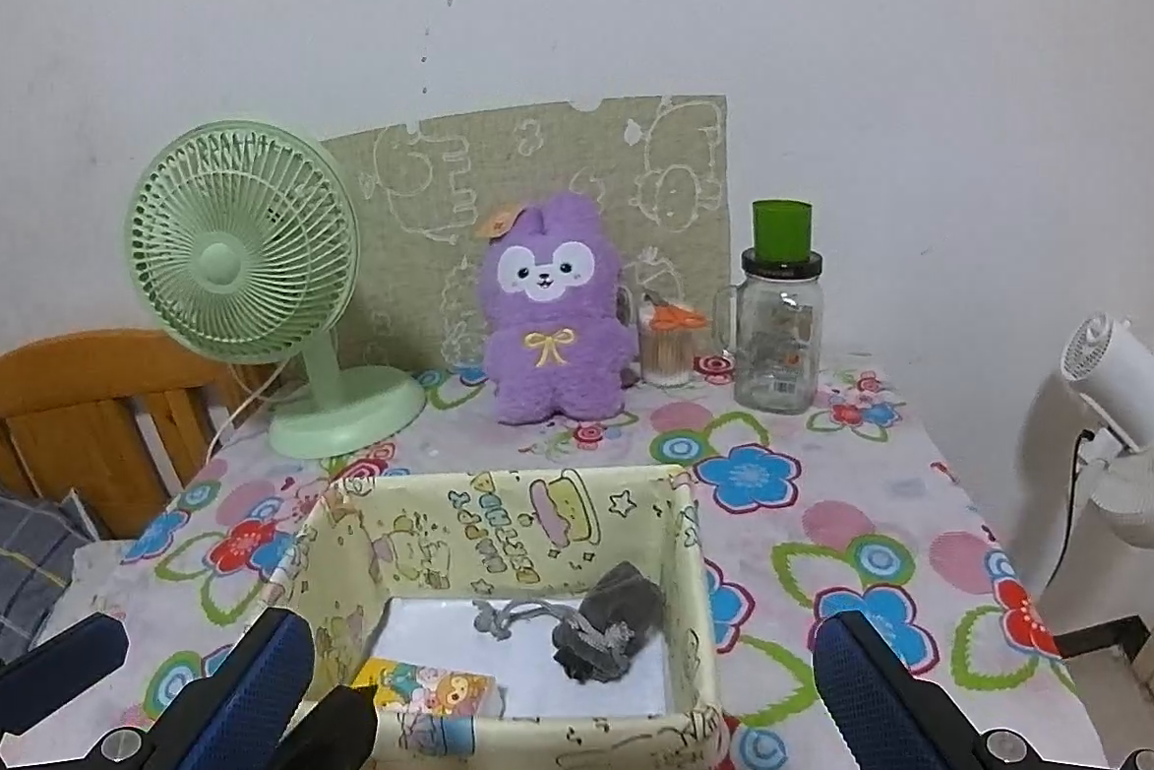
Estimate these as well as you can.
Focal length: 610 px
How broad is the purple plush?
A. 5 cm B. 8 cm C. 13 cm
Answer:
C
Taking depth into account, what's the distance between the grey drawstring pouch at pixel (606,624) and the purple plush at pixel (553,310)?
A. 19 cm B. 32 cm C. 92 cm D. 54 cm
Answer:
B
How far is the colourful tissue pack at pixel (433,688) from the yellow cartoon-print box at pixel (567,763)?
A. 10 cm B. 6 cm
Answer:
A
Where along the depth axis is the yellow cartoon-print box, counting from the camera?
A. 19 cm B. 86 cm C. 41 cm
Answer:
A
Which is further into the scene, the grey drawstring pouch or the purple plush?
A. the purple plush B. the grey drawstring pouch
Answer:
A
